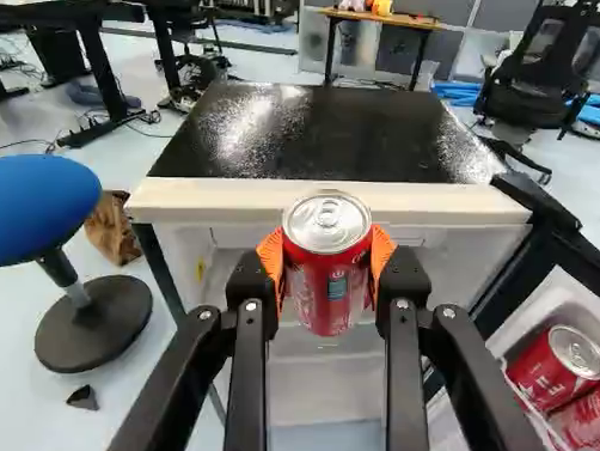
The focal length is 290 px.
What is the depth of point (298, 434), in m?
0.746
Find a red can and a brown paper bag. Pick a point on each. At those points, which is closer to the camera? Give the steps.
Red can: pixel (561, 365), depth ≈ 27.6 cm
Brown paper bag: pixel (106, 225), depth ≈ 108.4 cm
Depths: 27.6 < 108.4
Closer: red can
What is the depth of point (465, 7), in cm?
265.3
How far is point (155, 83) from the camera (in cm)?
267.6
